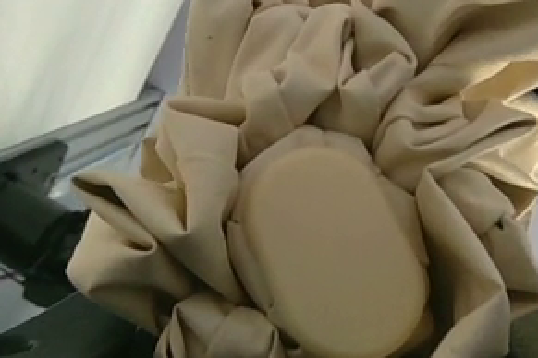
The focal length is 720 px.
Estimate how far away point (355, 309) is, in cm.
8.1
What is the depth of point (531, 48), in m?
0.094
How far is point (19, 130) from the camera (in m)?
0.572
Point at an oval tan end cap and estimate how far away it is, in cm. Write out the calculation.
Location: (342, 277)
Endpoints: (258, 295), (400, 223)
Apparent size = sqrt((400 - 258)^2 + (295 - 223)^2) = 159 px
Real size ≈ 1.8 cm
Distance = focal length * real size / apparent size = 720 * 1.8 / 159 = 8.2 cm
